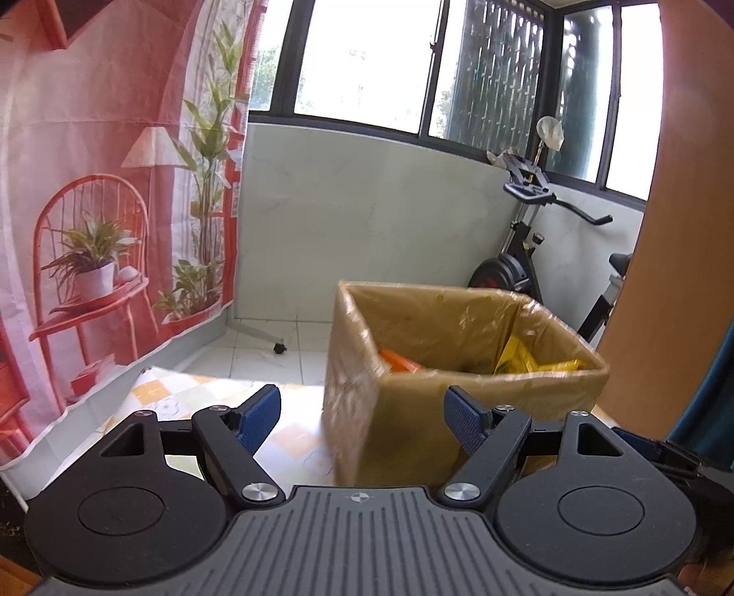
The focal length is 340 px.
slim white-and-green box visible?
nope
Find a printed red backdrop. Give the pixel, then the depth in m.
102,193, 0.652 meters
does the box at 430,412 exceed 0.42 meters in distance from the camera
nope
